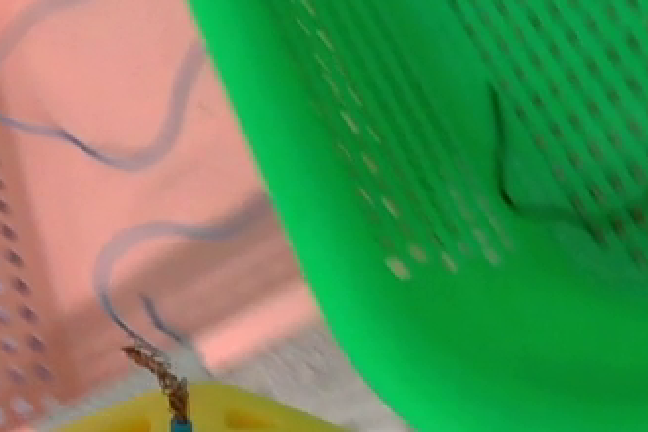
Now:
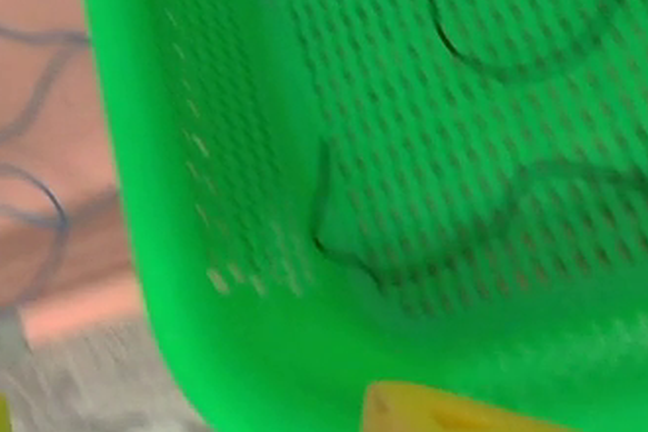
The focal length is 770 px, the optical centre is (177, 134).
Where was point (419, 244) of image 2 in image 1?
[633, 177]
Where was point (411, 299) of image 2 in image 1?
[638, 243]
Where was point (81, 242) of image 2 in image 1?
[250, 250]
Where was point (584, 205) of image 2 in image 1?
out of view
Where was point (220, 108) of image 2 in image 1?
[362, 77]
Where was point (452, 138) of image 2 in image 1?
[646, 46]
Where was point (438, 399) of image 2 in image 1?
on the gripper
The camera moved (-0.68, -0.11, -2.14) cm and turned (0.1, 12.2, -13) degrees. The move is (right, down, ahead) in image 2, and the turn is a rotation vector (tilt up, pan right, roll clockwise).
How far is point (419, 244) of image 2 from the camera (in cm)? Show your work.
Same point in image 1: (633, 177)
Lens distortion: small
With the camera's turn undone = (633, 177) rotated by (-0.1, -12.2, 13) degrees = (416, 249)
Parallax in y = 249 - 244 = 5 px, too small to triangulate
Depth by eye: about 27.8 cm
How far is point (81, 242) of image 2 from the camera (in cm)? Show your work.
Same point in image 1: (250, 250)
Lens distortion: small
With the camera's turn undone = (250, 250) rotated by (-0.1, -12.2, 13) degrees = (58, 247)
Parallax in x = 58 - 81 = -23 px
Pixels from centre = 58 - 177 = -119 px
Depth = (focal length * move right - pixels from centre * move ahead) / parallax = (770 * (-0.68) - (-119) * (-2.14)) / (-23) = (-523.6 - 254.66) / (-23) = -778.26 / (-23) = 33.8 cm
